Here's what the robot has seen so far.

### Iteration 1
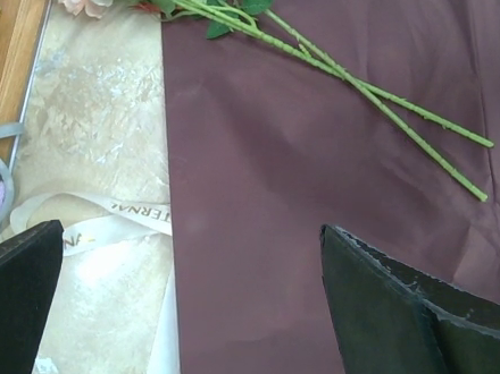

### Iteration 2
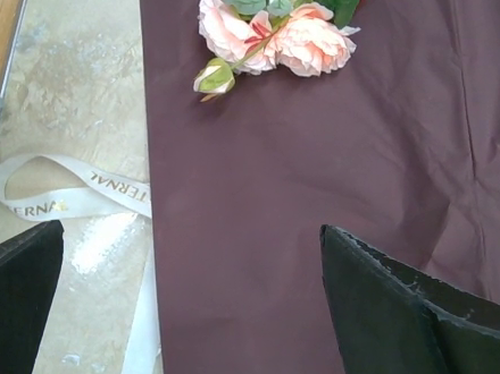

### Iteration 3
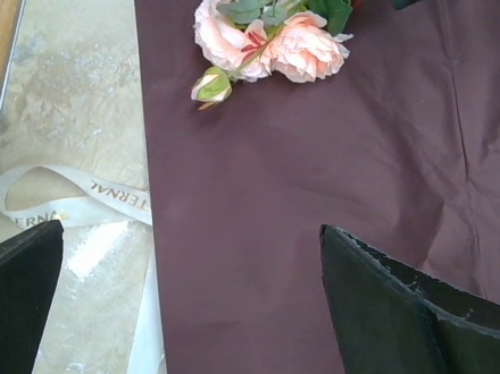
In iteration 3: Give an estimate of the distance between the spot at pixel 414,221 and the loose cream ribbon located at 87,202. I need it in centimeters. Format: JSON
{"answer_cm": 27.7}

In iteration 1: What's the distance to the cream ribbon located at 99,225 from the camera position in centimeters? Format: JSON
{"answer_cm": 35.6}

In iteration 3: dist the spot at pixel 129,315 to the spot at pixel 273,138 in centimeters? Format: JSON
{"answer_cm": 19.1}

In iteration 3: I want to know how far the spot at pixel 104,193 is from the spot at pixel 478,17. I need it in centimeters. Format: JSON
{"answer_cm": 36.4}

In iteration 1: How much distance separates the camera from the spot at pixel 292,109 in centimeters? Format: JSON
{"answer_cm": 37.7}

